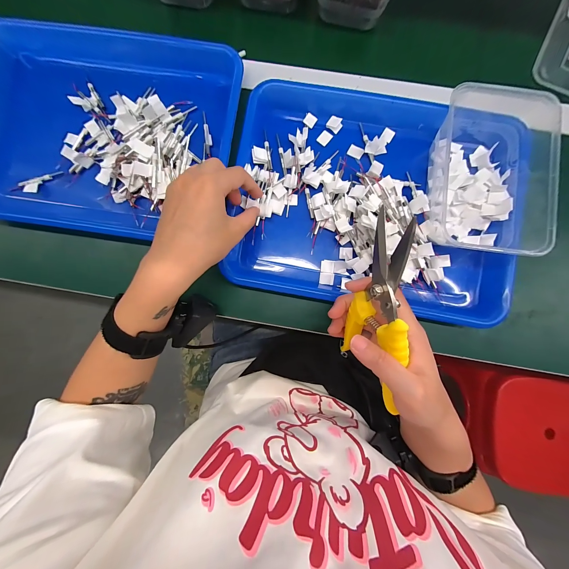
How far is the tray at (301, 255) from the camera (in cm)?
28.0
